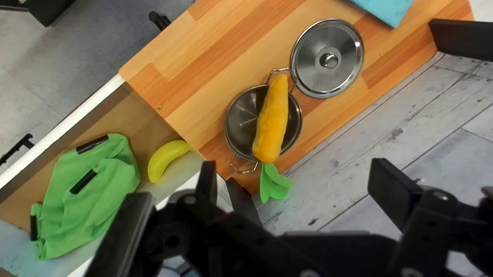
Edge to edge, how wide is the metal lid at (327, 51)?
roughly 91 millimeters
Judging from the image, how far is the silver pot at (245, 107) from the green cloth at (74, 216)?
roughly 339 millimeters
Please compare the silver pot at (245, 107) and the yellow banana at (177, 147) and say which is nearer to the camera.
the silver pot
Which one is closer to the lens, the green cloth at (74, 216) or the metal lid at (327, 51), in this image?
the metal lid
